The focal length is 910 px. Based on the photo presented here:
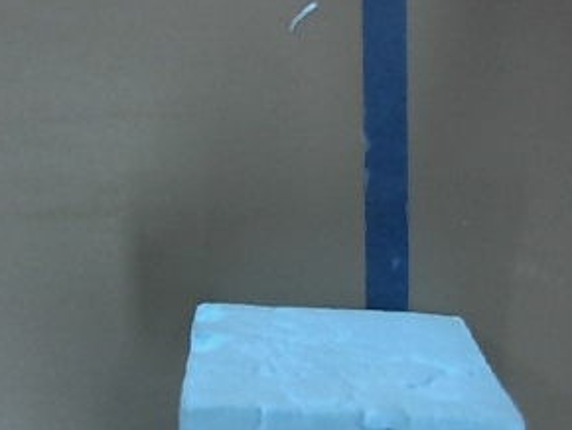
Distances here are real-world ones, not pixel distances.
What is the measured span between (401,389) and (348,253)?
0.164ft

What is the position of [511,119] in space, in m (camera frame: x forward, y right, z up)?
(0.204, 0.050, 0.021)

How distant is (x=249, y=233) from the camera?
0.208m

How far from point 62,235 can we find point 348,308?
0.067 m

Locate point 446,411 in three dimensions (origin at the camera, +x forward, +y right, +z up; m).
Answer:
(0.156, 0.027, -0.033)

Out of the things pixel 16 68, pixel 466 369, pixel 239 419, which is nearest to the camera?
pixel 239 419

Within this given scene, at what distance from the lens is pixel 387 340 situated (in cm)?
19.1

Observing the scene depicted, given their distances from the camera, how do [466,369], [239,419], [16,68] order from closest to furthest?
1. [239,419]
2. [466,369]
3. [16,68]

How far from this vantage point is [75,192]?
0.205 m

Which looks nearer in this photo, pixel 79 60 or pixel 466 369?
pixel 466 369

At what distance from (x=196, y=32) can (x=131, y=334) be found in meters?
0.071

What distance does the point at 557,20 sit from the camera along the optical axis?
0.200m

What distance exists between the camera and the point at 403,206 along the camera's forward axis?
8.15 inches

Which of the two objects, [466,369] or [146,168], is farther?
[146,168]

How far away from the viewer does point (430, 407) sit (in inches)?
6.21

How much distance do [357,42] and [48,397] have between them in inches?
4.27

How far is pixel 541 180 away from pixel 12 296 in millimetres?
123

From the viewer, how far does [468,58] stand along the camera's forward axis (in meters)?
0.201

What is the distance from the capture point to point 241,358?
17.6 centimetres

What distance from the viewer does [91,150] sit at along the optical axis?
7.99 inches

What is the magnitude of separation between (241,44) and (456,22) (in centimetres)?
4.7

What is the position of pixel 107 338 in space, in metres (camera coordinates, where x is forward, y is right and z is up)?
(0.212, -0.041, -0.029)
